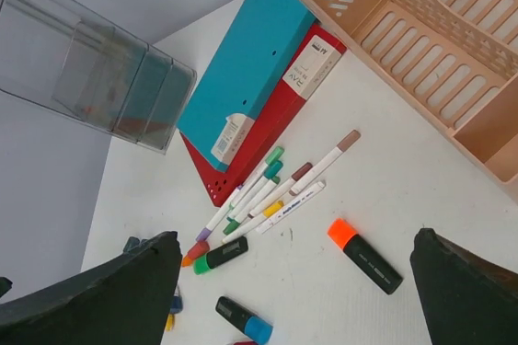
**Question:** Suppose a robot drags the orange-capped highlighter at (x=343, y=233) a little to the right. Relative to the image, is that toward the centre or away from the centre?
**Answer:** Away from the centre.

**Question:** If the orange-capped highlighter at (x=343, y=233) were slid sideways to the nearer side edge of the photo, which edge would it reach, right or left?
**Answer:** Right.

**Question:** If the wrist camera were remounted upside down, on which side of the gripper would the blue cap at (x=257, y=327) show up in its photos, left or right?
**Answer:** Right.

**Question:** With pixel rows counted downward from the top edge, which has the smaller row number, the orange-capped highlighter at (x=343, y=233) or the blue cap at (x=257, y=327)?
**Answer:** The orange-capped highlighter.

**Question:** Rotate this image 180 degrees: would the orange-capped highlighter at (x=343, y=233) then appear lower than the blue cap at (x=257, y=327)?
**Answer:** Yes.

